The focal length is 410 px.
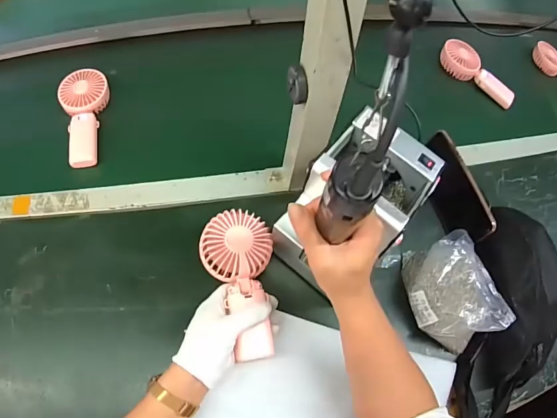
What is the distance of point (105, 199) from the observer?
1.802ft

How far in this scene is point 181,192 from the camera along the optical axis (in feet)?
1.855

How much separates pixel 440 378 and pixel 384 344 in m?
0.163

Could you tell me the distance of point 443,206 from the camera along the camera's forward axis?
1.955 feet

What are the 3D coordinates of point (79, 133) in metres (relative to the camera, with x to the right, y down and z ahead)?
(-0.310, -0.116, 0.580)

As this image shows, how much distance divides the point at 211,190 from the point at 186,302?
161 millimetres

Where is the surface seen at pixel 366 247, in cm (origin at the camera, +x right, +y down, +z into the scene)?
(7.9, 3.5, 35.6)

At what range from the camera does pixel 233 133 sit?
0.686m

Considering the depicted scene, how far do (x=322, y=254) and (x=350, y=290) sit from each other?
5.1 cm

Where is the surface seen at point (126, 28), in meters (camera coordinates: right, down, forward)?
(-0.294, -0.360, 0.718)

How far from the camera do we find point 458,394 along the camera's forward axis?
48.1cm

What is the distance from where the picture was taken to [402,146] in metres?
0.469

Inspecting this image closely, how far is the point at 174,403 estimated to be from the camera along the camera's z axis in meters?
0.391

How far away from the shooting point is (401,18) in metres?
0.170

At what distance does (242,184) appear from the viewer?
1.926ft
